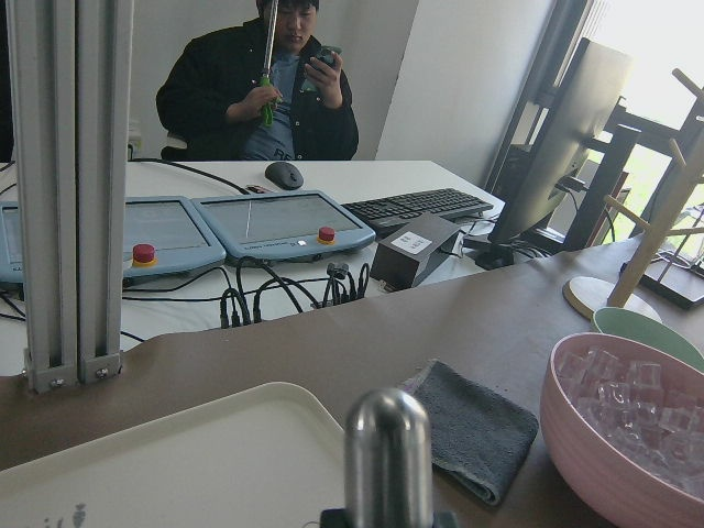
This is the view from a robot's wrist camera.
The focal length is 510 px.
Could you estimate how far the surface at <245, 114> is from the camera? The depth of the surface at <245, 114> is 1522 mm.
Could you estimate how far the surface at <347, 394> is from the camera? The depth of the surface at <347, 394> is 483 mm.
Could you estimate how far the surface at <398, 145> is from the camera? The depth of the surface at <398, 145> is 2348 mm.
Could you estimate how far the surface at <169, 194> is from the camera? The depth of the surface at <169, 194> is 989 mm.
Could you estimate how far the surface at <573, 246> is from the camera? The depth of the surface at <573, 246> is 1035 mm.
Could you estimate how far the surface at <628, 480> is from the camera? The depth of the surface at <628, 480> is 356 mm.
